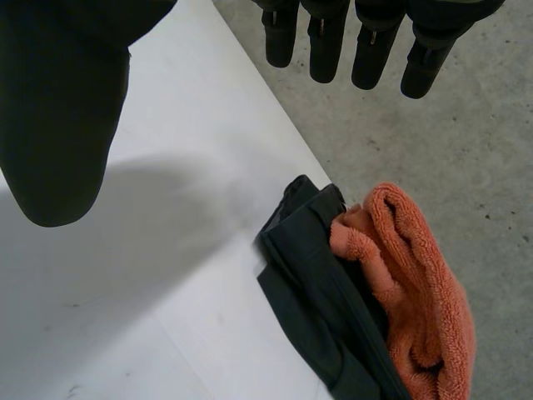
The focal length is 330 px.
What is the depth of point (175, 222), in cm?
22.7
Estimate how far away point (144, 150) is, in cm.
24.0
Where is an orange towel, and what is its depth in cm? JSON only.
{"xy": [386, 233], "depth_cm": 26.1}
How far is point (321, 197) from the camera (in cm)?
31.7
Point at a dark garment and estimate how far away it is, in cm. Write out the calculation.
Location: (328, 312)
Endpoints: (277, 316), (366, 283)
Size in pixels = sqrt((366 - 277)^2 + (316 - 283)^2) = 95 px
Real size ≈ 8.2 cm
Depth = focal length * real size / size in pixels = 330 * 8.2 / 95 = 28.5 cm
